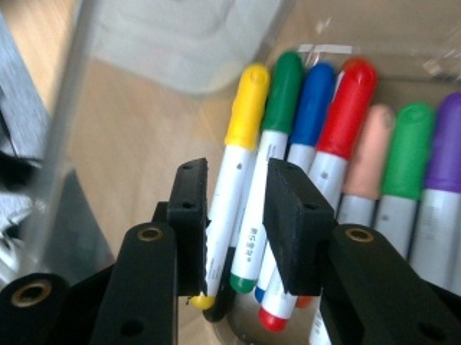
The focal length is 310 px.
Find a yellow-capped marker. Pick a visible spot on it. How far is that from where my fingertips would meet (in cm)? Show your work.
Where the fingertips would meet: pixel (230, 190), depth: about 11.2 cm
Yellow-capped marker: pixel (251, 97), depth: about 16.9 cm
Ahead = object depth - fingertip depth = 16.9 - 11.2 = 5.7 cm
Right of the fingertips: about 1.6 cm
Down from the fingertips: about -4.7 cm
Straight-line distance = sqrt(ahead^2 + right^2 + down^2) = sqrt(5.7^2 + 1.6^2 + (-4.7)^2) = 7.6 cm
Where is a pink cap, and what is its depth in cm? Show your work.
Pixel: (366, 168)
Edge pixels: (360, 195), (379, 105)
Apparent size = sqrt((379 - 360)^2 + (195 - 105)^2) = 92 px
Physical size: about 4.6 cm
Distance from the camera = focal length * physical size / apparent size = 310 * 4.6 / 92 = 15.5 cm
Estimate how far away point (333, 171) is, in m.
0.158
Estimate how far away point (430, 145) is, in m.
0.146
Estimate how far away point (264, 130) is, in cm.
17.2
